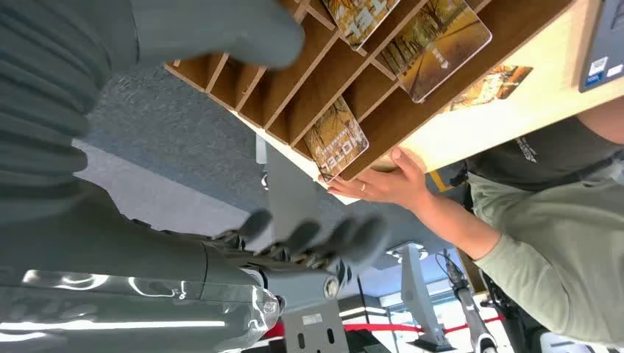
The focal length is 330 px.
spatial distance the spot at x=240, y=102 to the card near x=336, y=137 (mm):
75
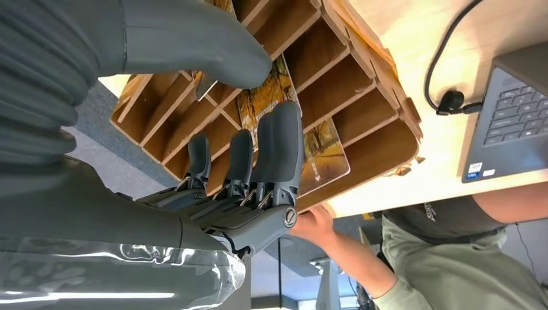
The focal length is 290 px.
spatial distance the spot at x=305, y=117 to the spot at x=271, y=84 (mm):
35
